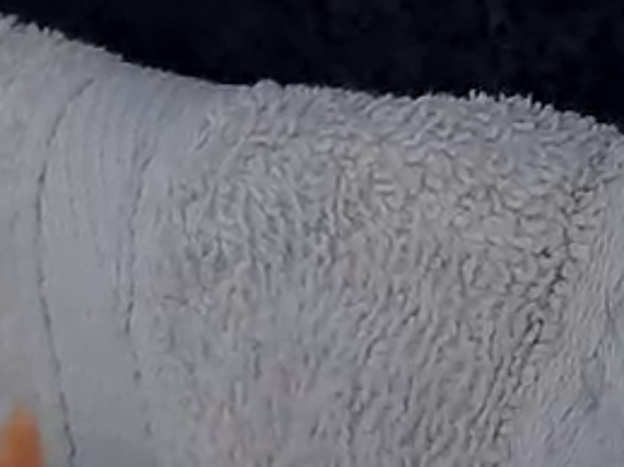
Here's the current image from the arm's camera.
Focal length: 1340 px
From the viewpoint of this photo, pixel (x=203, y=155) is 0.135m away.
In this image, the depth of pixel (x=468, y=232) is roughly 0.118m.
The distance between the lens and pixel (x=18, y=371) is 0.154m.
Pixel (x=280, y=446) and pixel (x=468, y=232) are 0.028m apart.
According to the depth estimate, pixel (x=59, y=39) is 0.165m from the camera.
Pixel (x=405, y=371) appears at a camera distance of 0.120m.
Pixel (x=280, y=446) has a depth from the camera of 0.127m.
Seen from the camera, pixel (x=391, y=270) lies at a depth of 0.122m.
